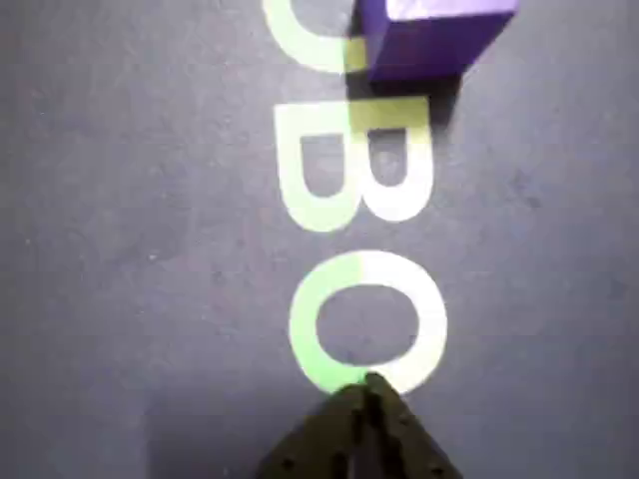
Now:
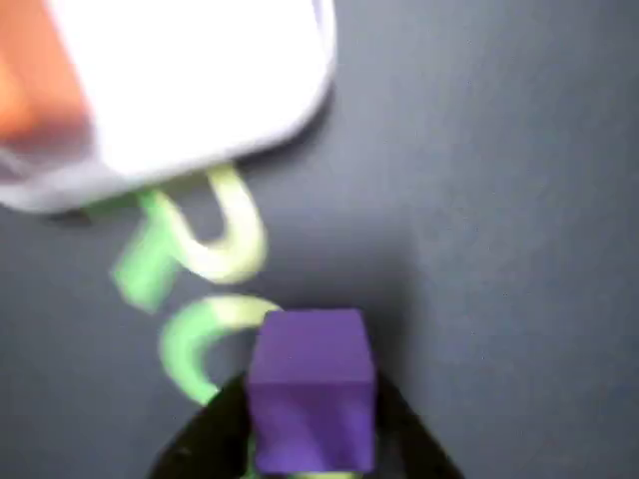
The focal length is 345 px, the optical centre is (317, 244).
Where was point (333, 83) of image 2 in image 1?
out of view
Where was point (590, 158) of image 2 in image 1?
out of view
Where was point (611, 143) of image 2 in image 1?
out of view
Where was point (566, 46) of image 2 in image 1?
out of view
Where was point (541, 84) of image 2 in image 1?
out of view
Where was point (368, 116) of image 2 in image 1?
out of view
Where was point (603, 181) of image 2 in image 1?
out of view
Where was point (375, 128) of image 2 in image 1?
out of view
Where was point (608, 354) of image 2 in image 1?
out of view
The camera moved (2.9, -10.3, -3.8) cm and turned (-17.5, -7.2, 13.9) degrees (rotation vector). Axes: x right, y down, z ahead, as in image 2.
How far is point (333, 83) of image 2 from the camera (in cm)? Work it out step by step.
In image 1: out of view, so can't triangulate
Depth by eye: about 9.4 cm
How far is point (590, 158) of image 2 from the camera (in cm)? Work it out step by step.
In image 1: out of view, so can't triangulate
Depth by eye: about 9.9 cm
